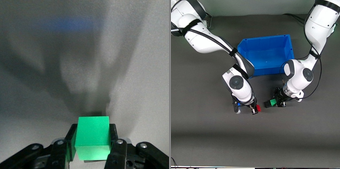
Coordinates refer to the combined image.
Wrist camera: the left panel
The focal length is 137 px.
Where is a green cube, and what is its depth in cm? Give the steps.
Position in the image: (92, 137)
Opposite edges: (92, 116), (92, 161)
Apparent size = 161 - 116 = 45 px
Real size ≈ 4.8 cm
Distance = focal length · real size / apparent size = 137 · 4.8 / 45 = 14.6 cm
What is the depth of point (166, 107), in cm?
18.1
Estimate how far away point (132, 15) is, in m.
0.112
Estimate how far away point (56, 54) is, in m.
0.126
